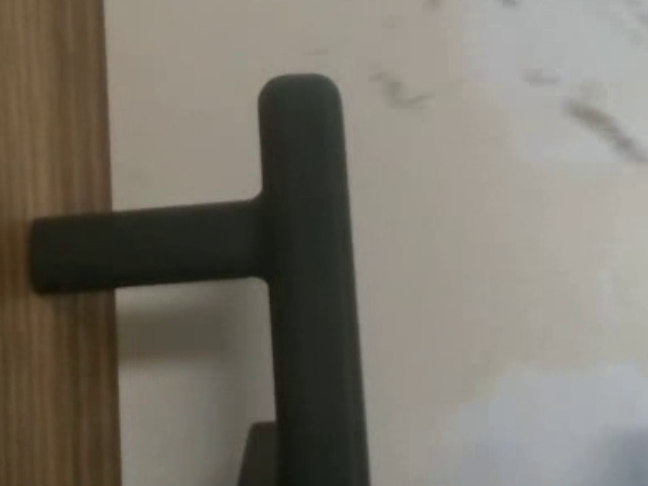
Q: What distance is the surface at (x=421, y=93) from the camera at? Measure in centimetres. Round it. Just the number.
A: 24
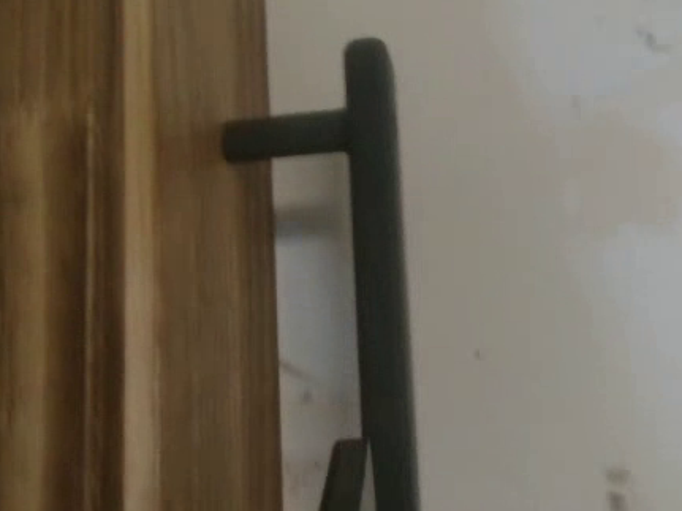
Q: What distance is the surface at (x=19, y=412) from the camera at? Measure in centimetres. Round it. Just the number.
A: 22
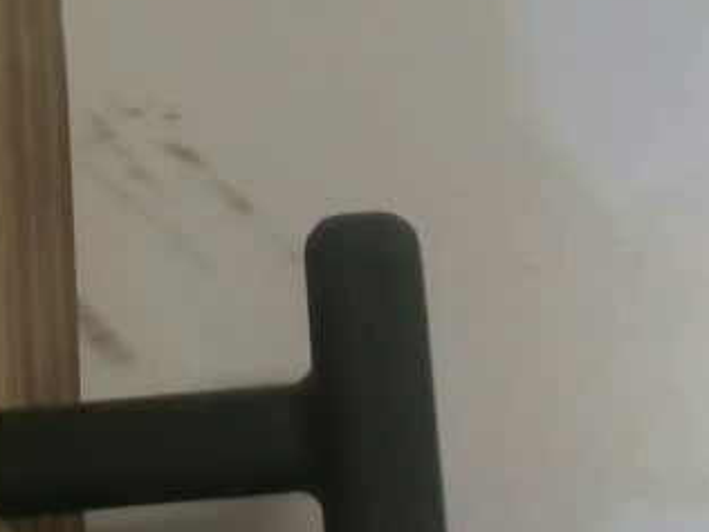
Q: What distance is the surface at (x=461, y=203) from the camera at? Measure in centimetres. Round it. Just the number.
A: 24
